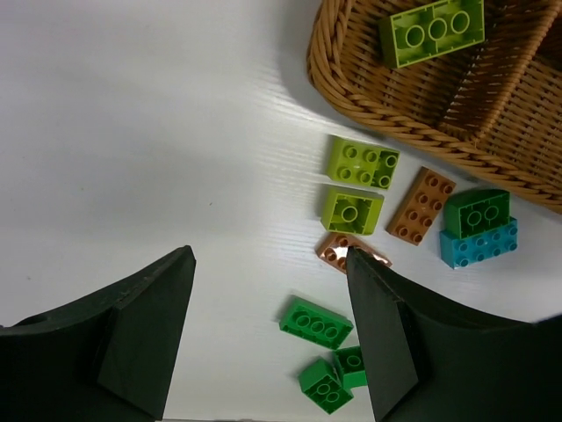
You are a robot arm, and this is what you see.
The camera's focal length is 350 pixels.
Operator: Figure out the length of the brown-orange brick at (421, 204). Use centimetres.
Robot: 6.2 cm
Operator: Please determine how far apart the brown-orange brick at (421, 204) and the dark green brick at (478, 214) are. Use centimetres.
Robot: 5.2 cm
